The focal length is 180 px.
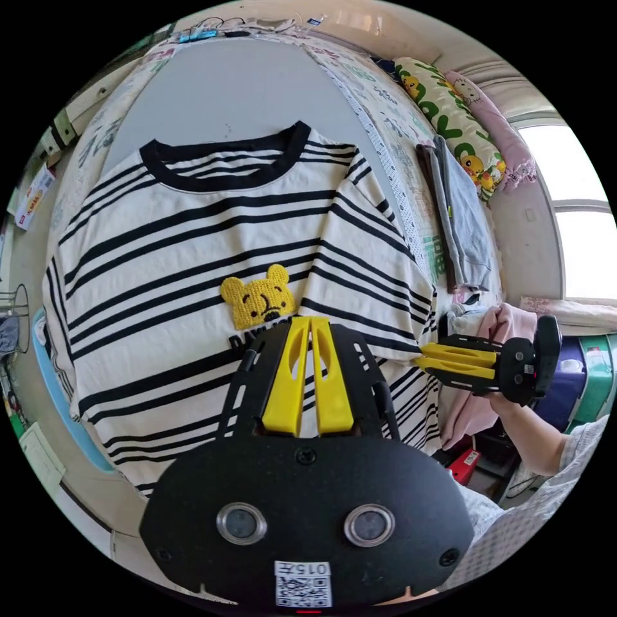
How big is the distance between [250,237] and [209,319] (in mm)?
113

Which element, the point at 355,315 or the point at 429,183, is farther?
the point at 429,183

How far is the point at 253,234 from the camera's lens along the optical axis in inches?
8.18

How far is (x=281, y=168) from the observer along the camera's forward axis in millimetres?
215

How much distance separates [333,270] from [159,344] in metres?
0.251

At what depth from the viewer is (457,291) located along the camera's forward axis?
443 millimetres

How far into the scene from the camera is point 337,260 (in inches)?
10.19

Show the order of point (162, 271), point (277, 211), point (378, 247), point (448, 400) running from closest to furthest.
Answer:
point (162, 271), point (277, 211), point (378, 247), point (448, 400)

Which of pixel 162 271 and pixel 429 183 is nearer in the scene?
pixel 162 271

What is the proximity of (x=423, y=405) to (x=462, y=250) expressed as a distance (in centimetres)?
44.9

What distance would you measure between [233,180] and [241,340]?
8.46 inches

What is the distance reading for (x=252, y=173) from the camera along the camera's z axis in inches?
7.83

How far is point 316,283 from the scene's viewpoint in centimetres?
24.6

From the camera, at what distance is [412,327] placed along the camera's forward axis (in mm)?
320

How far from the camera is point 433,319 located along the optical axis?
0.372 metres

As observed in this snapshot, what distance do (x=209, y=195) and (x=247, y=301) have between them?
0.152m

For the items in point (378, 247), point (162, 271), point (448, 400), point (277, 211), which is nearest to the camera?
point (162, 271)

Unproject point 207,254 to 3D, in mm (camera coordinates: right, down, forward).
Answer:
(-124, -74, 186)

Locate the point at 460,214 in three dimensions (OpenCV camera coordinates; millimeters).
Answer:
(475, -327, 401)

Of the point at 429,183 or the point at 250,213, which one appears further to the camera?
the point at 429,183

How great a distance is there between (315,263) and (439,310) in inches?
15.01

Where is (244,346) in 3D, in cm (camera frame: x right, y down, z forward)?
(-8.2, 3.6, 20.6)

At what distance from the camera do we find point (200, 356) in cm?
18.7
